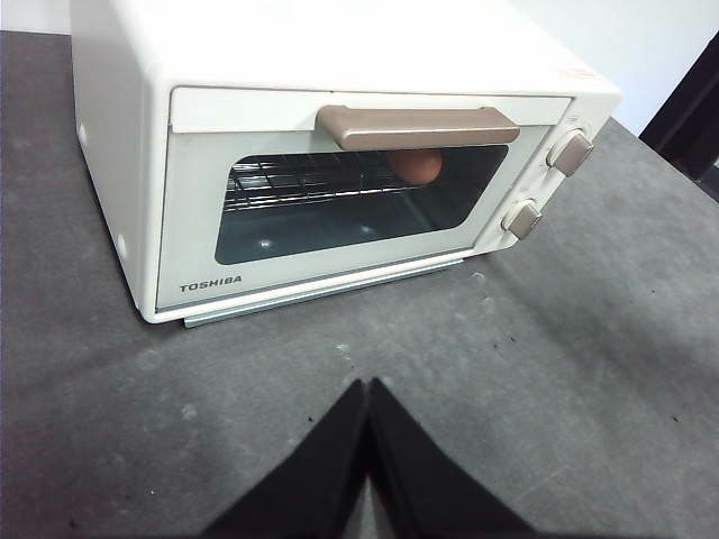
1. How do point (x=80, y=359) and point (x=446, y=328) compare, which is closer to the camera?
point (x=80, y=359)
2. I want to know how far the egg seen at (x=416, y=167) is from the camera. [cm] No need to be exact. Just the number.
36
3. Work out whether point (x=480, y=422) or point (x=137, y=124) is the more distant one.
point (x=480, y=422)
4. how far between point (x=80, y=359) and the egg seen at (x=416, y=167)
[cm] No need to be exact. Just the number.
26
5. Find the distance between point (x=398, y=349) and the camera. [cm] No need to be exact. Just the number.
43
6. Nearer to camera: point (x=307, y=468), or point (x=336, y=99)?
point (x=307, y=468)
